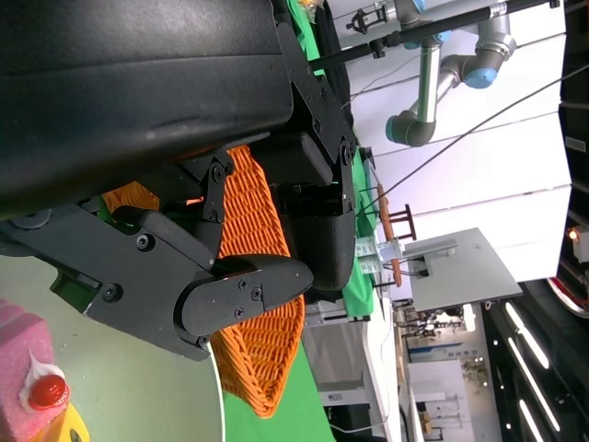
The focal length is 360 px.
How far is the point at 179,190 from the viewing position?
0.410ft

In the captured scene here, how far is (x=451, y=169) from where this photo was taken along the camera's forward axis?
1.886m

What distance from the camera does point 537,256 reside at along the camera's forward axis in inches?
80.56

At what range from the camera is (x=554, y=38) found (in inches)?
61.05

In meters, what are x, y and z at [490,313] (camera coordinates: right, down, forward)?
(2.333, 1.119, 4.375)

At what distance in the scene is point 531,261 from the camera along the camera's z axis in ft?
6.803

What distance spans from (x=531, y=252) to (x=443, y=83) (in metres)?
1.185

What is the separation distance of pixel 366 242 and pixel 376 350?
0.417m

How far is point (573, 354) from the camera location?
376.1 cm

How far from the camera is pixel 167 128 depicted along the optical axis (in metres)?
0.065

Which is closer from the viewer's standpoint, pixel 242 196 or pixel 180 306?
pixel 180 306

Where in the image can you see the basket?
(262, 351)

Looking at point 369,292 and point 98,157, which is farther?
point 369,292

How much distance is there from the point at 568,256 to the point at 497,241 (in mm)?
2533

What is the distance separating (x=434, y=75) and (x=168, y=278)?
1.418 metres

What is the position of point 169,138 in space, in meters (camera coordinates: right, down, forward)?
(-0.024, -0.015, 0.066)

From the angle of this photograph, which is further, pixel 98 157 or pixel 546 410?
pixel 546 410

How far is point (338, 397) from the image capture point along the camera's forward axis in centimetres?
119.3
